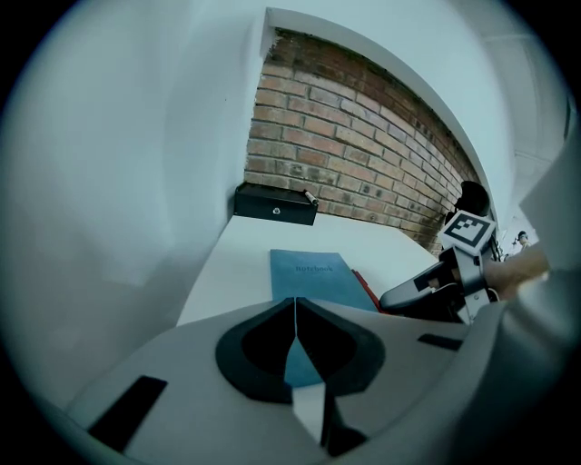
Can you tell how much farther the camera is from the surface at [248, 105] than from the surface at [309, 286]?
1. 12.8 cm
2. 23.8 cm
3. 6.9 cm
Answer:
1. 12.8 cm
Can you tell how much farther the camera is from the surface at [258, 286] than from the surface at [233, 301]?
1. 3.1 cm
2. 5.5 cm
3. 9.8 cm
Answer:
1. 3.1 cm
Can you tell how much farther the camera is from the surface at [219, 179] than from the surface at [215, 258]?
1. 3.4 cm
2. 5.1 cm
3. 12.1 cm
4. 7.9 cm
Answer:
4. 7.9 cm
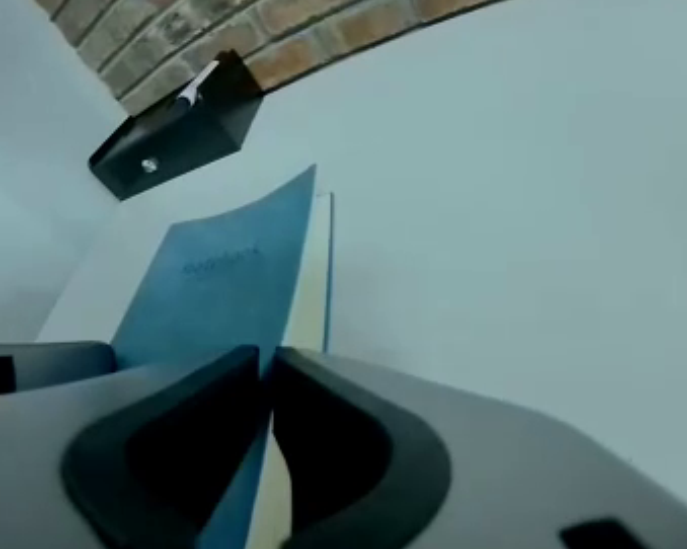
Can you tell how much farther the camera is from the surface at [274, 82] than from the surface at [424, 244]?
1. 43.9 cm
2. 4.3 cm
3. 9.4 cm
4. 20.3 cm
Answer:
4. 20.3 cm
Can you tell how much farther the camera is from the surface at [244, 154] than from the surface at [438, 169]?
1. 11.1 cm
2. 7.5 cm
Answer:
1. 11.1 cm
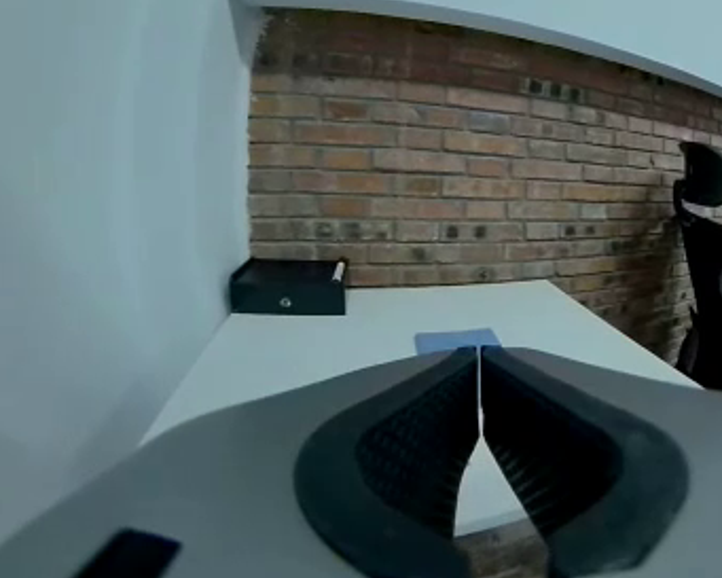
Can you tell how much farther the camera is from the surface at [418, 195] than from the surface at [200, 109]?
1. 65.8 cm
2. 22.3 cm
3. 13.0 cm
4. 38.3 cm
Answer:
2. 22.3 cm
Can you tell how much farther the camera is from the surface at [619, 314] than from the surface at [507, 212]?
1. 12.0 cm
2. 6.7 cm
Answer:
1. 12.0 cm
